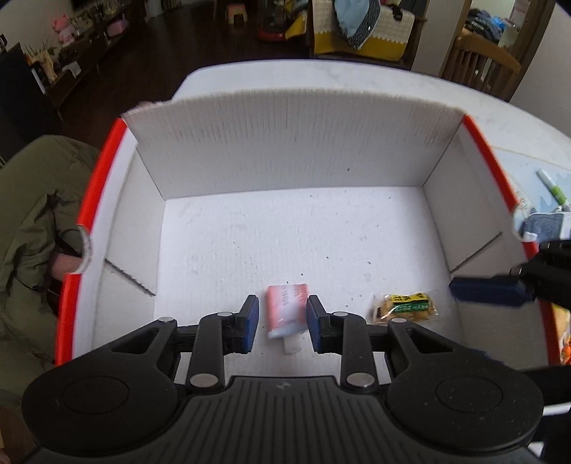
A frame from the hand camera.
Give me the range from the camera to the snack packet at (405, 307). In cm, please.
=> 18.7cm.
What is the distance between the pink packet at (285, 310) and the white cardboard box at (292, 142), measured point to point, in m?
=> 0.128m.
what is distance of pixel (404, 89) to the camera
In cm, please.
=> 35.8cm.
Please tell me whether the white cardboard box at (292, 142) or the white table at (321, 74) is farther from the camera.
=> The white table.
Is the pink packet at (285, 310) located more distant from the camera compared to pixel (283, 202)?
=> No.
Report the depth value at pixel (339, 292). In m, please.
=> 0.212m.
